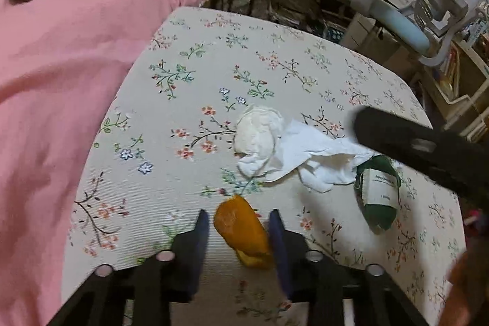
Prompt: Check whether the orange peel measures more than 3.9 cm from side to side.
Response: No

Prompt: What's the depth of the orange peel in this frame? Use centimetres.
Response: 11.7 cm.

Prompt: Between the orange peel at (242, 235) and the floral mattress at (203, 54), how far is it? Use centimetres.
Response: About 18.6 cm.

